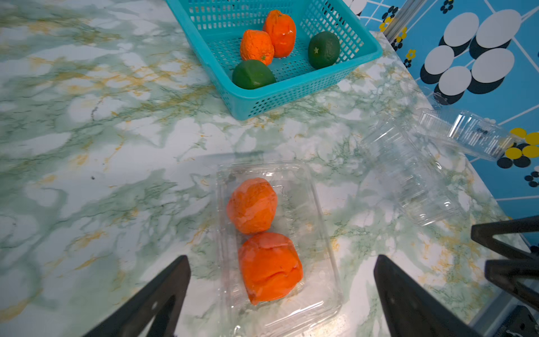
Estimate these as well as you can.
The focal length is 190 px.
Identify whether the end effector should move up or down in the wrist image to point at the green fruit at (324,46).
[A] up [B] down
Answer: [A]
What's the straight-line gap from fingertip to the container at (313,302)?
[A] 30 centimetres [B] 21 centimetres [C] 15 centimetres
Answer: [B]
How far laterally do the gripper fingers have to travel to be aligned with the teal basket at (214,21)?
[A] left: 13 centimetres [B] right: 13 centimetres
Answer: [A]
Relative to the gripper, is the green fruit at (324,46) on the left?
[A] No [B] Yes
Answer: [A]
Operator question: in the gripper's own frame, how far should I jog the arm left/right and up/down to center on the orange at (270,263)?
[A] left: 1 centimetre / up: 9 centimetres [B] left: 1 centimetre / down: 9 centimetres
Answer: [B]
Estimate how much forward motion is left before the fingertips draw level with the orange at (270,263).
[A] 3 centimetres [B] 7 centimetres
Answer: [B]
